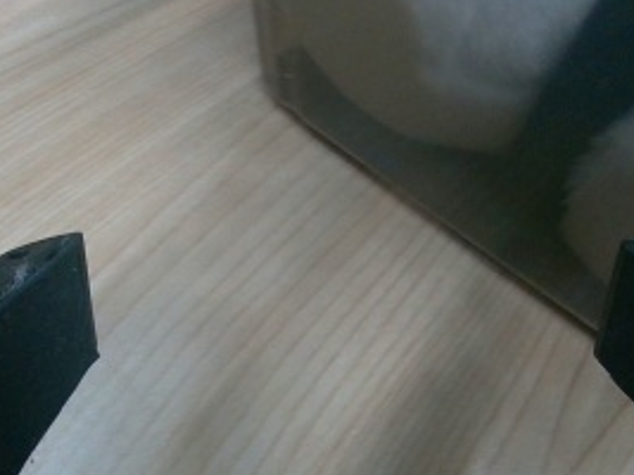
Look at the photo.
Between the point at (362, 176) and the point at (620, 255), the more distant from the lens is the point at (362, 176).
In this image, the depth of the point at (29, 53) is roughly 182mm.
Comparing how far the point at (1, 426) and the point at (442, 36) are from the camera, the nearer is the point at (1, 426).
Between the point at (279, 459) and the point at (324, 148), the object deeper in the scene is the point at (324, 148).
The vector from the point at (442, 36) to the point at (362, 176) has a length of 60mm.
